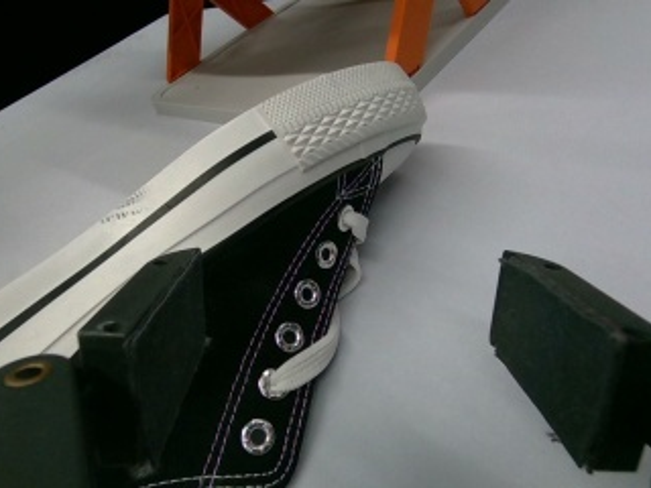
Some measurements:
- 3D distance between the spot at pixel (649, 430) and the spot at pixel (479, 177) (millimeters): 149
- farther object (the spot at pixel (422, 287) | the spot at pixel (499, 373)): spot at pixel (422, 287)
- viewer distance to the spot at pixel (649, 430) (millimeters): 70
- camera-to-spot at pixel (267, 169) distance (millimeters): 139
